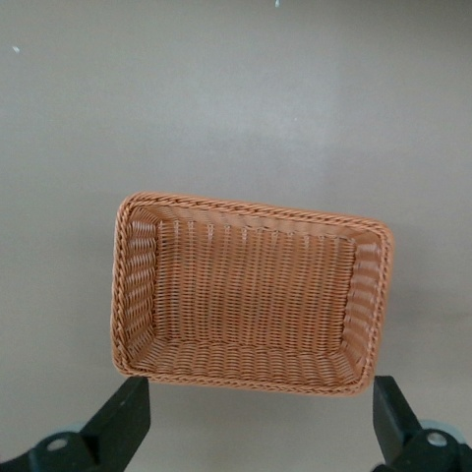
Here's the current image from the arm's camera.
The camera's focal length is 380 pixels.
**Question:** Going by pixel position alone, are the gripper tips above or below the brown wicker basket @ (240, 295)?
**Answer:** Below

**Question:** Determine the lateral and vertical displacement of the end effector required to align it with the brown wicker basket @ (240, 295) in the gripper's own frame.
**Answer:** Left by 5.6 cm; down by 5.0 cm

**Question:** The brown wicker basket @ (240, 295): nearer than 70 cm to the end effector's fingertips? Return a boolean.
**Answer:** True

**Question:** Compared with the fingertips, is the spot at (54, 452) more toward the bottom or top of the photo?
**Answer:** Bottom

